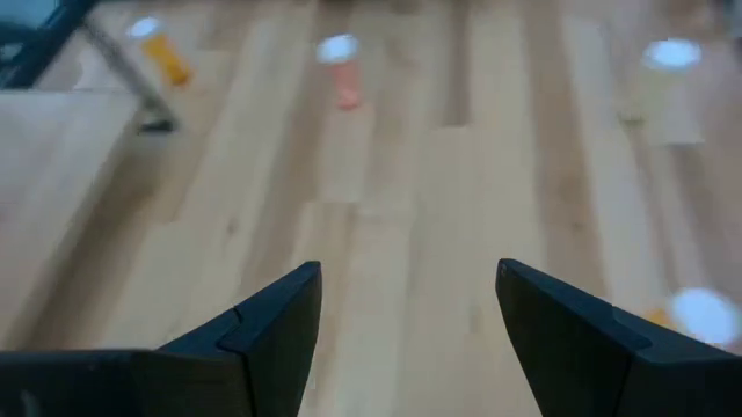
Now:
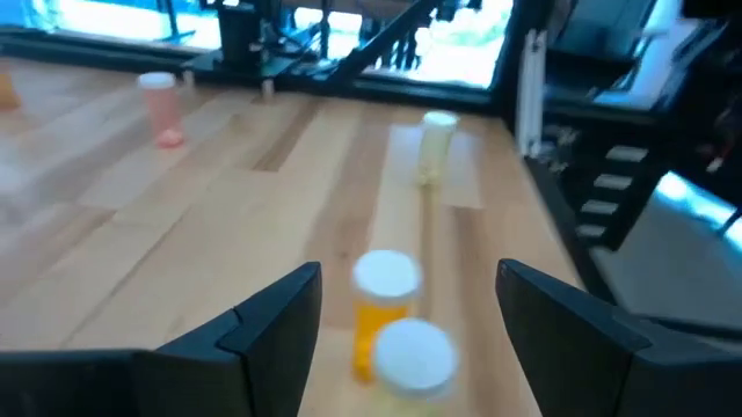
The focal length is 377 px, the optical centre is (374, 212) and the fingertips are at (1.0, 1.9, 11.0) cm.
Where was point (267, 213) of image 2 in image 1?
[486, 183]
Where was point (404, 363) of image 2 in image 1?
out of view
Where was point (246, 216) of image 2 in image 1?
[469, 189]
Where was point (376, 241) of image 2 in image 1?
[601, 204]
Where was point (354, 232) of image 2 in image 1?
[578, 194]
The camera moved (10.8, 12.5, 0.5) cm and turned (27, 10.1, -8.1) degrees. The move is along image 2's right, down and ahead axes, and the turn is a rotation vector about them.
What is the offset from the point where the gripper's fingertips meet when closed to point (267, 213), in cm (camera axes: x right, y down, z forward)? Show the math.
Same point in image 1: (486, 183)
Lens distortion: small
Without the rotation = (486, 183) rotated by (-27, -10.1, 8.1) degrees = (412, 379)
Shift in y = 379 − 213 = 166 px
Pixels from centre = 379 − 212 = 167 px
Depth = (focal length × move down − pixels from centre × move ahead) / shift = (377 × 12.5 − 167 × 0.5) / 166 = (4712.5 − 83.5) / 166 = 4629 / 166 = 27.9 cm
Right of the camera = (x − centre x) × depth / focal length = (267 − 374) × 27.9 / 377 = -7.9 cm
Down from the camera = (y − centre y) × depth / focal length = (213 − 212) × 27.9 / 377 = 0.1 cm
Offset = (right, down, depth) − fingertips = (-7.9, 0.1, 27.9) − (1.0, 1.9, 11.0) = (-8.9, -1.8, 16.9) cm
Is that point where the fingertips would close? no
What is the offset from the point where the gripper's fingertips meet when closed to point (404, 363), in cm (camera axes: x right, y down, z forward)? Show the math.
Same point in image 1: out of view, so can't triangulate
Depth by eye ≈ 11.5 cm
Right of the camera = (x − centre x) × depth / focal length = (404 − 374) × 11.5 / 377 = 0.9 cm
Down from the camera = (y − centre y) × depth / focal length = (363 − 212) × 11.5 / 377 = 4.6 cm
Offset = (right, down, depth) − fingertips = (0.9, 4.6, 11.5) − (1.0, 1.9, 11.0) = (-0.1, 2.7, 0.5) cm
Is that point where the fingertips would close? no
